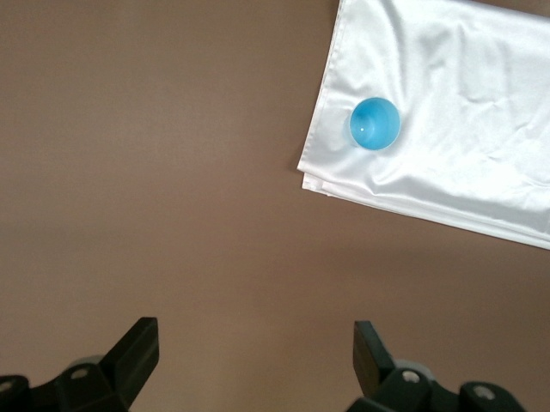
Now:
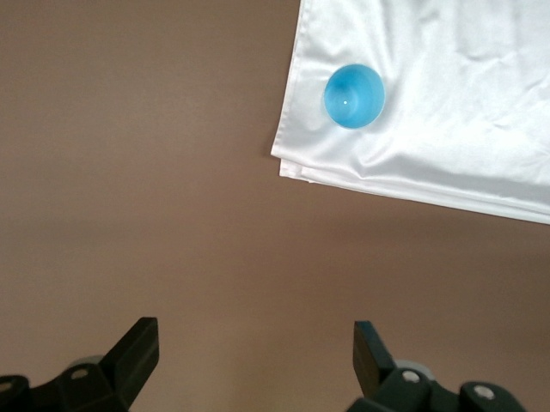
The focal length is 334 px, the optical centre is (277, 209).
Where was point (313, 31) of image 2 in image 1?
[340, 68]
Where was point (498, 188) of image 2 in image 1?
[490, 211]
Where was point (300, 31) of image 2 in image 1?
[329, 67]
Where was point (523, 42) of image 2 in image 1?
[513, 91]
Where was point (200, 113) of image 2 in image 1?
[237, 129]
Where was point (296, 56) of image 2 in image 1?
[324, 87]
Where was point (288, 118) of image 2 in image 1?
[313, 138]
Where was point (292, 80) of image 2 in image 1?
[319, 107]
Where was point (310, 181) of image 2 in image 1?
[329, 194]
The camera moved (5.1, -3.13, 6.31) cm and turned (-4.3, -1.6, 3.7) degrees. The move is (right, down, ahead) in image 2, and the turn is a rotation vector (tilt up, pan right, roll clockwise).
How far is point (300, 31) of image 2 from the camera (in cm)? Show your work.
Match in image 1: (329, 67)
Lens distortion: small
With the camera's turn undone = (329, 67) rotated by (4.3, 1.6, -3.7) degrees = (330, 32)
Disparity in x = 330 − 300 = 30 px
Pixels from centre = 330 − 277 = 53 px
Depth = (focal length × move right − pixels from centre × move ahead) / disparity = (334 × 5.1 − 53 × 6.31) / 30 = (1703.4 − 334.43) / 30 = 1368.97 / 30 = 45.6 cm
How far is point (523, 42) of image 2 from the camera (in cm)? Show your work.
Match in image 1: (513, 91)
Lens distortion: small
With the camera's turn undone = (513, 91) rotated by (4.3, 1.6, -3.7) degrees = (526, 43)
Disparity in x = 526 − 523 = 3 px, too small to triangulate
Depth ≈ 45.0 cm
